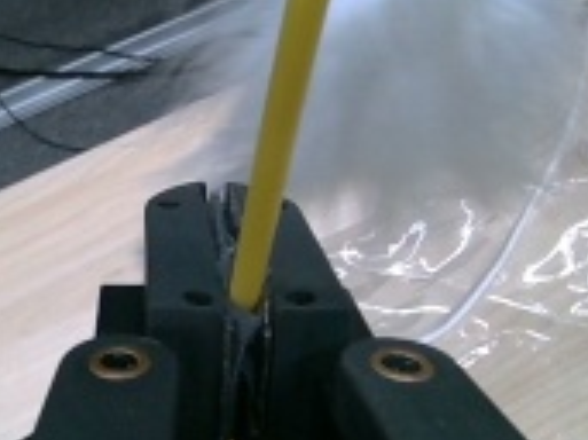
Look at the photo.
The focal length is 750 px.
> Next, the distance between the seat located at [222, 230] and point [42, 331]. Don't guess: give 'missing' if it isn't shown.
missing
